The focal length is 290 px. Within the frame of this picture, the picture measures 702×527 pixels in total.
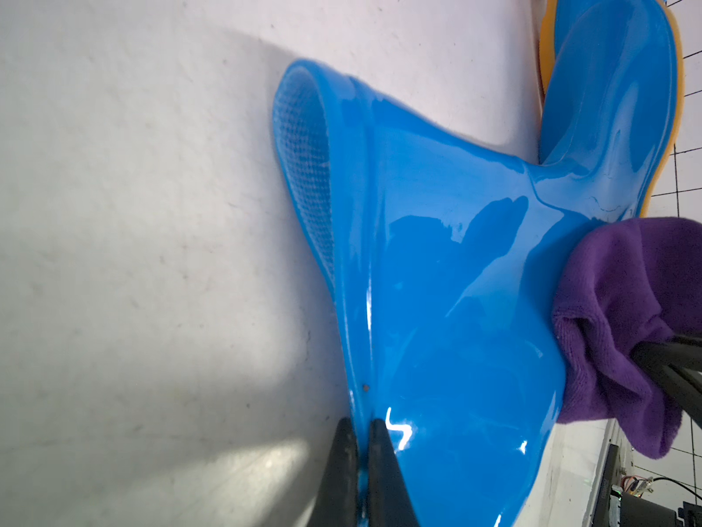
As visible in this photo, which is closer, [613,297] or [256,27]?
[256,27]

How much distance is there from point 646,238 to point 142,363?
25.6 centimetres

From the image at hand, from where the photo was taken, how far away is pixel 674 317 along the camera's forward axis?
0.580ft

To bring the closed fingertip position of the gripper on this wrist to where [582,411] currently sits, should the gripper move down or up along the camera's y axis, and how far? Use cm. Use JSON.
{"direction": "down", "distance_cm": 3.0}

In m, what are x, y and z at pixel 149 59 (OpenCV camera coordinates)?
(-0.042, -0.040, 0.062)

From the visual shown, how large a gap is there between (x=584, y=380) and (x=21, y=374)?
0.222m

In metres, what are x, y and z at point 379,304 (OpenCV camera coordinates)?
(0.010, 0.013, 0.098)

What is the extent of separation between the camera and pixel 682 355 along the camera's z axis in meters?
0.160

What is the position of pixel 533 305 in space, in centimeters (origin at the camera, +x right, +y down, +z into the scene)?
(9.9, 2.1, 16.1)

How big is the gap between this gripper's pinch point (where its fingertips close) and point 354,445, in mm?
14

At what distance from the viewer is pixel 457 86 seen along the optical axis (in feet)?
0.498

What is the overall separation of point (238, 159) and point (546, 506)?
32.7 cm

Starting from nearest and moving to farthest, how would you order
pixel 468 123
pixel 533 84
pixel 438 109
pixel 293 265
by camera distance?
pixel 293 265 < pixel 438 109 < pixel 468 123 < pixel 533 84

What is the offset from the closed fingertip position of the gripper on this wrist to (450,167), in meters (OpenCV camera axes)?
(0.040, -0.086, 0.023)

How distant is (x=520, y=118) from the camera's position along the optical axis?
0.219m

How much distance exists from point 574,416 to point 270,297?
0.640 feet

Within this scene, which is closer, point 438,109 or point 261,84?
point 261,84

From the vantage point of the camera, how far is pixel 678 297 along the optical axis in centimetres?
17.8

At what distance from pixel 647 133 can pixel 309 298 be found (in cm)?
25.9

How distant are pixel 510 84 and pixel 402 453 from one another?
227 mm

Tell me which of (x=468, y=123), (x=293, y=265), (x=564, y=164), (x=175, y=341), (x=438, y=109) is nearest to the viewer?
(x=175, y=341)

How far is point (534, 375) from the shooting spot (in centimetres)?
15.5

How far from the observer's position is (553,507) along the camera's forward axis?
254 millimetres

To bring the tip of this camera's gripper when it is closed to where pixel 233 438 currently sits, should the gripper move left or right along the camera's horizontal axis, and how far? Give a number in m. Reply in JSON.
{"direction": "left", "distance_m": 0.029}

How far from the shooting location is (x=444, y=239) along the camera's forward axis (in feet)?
0.371

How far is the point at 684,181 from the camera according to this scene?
0.494m
